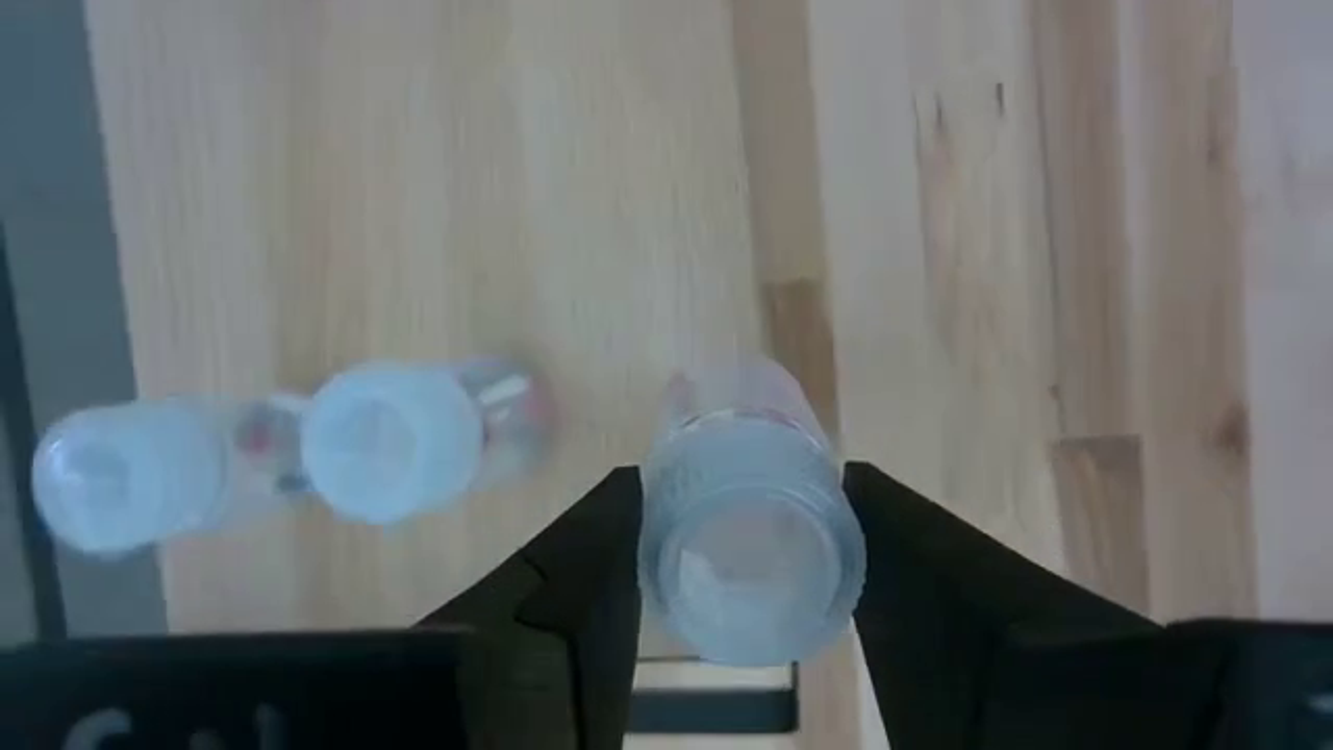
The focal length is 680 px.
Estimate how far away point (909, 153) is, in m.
0.306
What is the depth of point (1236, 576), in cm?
29.6
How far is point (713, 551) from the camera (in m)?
0.087
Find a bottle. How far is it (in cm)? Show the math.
Pixel: (752, 542)
Edges: (644, 513), (852, 513)
Apparent size = 852 - 644 = 208 px
Real size ≈ 2.7 cm
Distance = focal length * real size / apparent size = 680 * 2.7 / 208 = 8.8 cm
